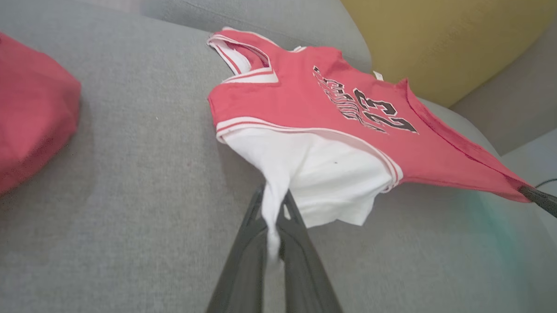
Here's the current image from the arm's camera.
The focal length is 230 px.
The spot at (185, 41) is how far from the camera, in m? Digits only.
0.277
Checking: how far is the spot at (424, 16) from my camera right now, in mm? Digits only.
572
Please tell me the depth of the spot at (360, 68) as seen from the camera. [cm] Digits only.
61.6
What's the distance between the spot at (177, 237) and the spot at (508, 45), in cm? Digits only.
83.7
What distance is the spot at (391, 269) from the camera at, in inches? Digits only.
8.4
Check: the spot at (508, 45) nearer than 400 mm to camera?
no
